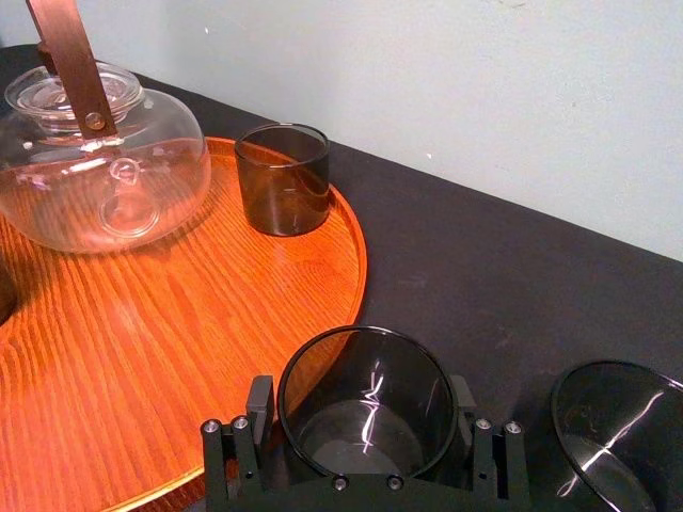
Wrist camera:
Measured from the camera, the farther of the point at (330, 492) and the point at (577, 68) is the point at (577, 68).
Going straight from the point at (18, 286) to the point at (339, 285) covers 20.6 centimeters.
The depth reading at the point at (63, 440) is 19.2 centimeters.
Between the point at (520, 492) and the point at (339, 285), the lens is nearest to the point at (520, 492).
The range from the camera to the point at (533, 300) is 27.1 centimeters.
